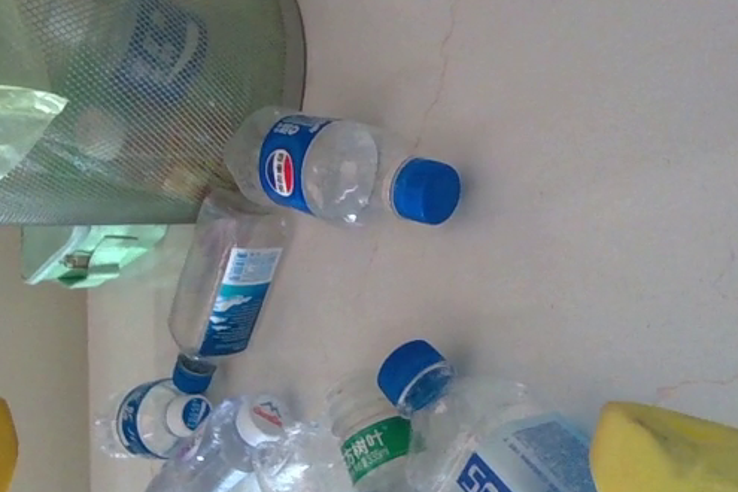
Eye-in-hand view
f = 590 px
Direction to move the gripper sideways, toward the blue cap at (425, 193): right.
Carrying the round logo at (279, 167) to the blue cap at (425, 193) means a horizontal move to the right in the frame.
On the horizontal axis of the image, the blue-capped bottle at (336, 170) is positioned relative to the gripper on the right.
